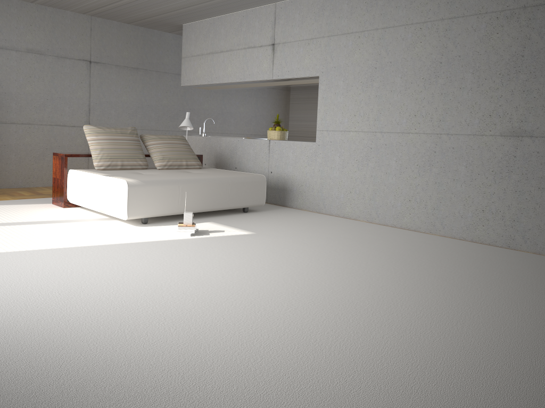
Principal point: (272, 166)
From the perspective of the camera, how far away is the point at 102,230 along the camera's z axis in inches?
195

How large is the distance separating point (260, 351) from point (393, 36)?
4638 millimetres

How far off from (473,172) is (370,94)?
167 centimetres

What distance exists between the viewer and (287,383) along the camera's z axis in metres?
2.05

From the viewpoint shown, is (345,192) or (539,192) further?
(345,192)

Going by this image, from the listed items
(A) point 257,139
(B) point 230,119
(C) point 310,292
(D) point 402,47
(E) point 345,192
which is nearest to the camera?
(C) point 310,292

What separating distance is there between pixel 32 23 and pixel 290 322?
24.6 ft

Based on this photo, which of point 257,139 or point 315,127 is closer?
point 257,139

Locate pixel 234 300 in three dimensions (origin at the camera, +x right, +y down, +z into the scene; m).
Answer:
(-0.24, 0.87, 3.05)

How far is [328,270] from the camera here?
12.6 ft

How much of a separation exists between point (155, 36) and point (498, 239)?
7.52 metres

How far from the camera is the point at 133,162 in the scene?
6.53m

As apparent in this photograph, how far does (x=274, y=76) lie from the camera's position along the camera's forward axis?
24.1ft

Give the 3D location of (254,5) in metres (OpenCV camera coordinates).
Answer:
(-0.28, -2.57, 7.51)

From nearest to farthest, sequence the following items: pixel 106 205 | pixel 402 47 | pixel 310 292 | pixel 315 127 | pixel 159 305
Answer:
pixel 159 305 < pixel 310 292 < pixel 106 205 < pixel 402 47 < pixel 315 127

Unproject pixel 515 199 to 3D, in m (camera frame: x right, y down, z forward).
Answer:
(2.54, 0.35, 4.90)

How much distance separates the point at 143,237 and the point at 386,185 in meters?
3.05

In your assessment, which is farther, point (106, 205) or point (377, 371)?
point (106, 205)

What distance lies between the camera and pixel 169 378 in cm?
205

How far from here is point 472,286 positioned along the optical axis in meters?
3.59

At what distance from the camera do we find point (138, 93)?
9480mm

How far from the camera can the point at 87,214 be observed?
585 centimetres

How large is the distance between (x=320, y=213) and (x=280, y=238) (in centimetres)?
186
